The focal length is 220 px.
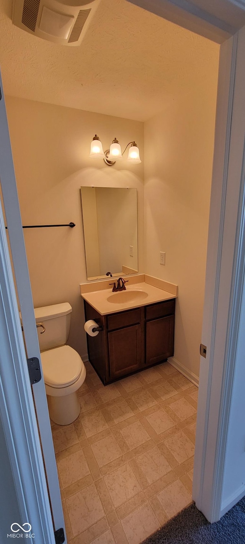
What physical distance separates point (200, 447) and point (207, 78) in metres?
2.22

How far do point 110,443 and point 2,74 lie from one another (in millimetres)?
2591

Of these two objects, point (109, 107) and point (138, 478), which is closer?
point (138, 478)

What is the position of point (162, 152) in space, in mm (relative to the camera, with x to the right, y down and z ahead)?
(369, -1109, 2064)

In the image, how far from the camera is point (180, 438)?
1577 mm

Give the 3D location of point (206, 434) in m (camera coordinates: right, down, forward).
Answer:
(0.40, 0.77, 1.05)

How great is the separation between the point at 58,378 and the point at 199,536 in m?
1.09

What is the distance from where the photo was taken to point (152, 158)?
2201 mm

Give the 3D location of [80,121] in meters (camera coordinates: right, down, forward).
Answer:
(-0.37, -1.33, 1.96)

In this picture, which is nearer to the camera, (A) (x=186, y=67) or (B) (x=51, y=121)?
(A) (x=186, y=67)

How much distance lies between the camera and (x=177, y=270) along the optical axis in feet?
6.88

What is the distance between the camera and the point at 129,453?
1.48m

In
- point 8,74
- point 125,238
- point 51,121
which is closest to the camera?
point 8,74

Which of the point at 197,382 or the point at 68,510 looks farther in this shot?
the point at 197,382

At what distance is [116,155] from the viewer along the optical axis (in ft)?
6.45

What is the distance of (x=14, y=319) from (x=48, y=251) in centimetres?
159

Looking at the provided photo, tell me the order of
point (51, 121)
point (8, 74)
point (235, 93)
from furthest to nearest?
point (51, 121) > point (8, 74) > point (235, 93)

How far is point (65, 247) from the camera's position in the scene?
2.10 m

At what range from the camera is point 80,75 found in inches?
57.1

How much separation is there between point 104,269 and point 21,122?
143 centimetres

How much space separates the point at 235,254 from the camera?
813 millimetres

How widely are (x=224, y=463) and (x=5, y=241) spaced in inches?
52.2

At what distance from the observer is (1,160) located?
0.56m
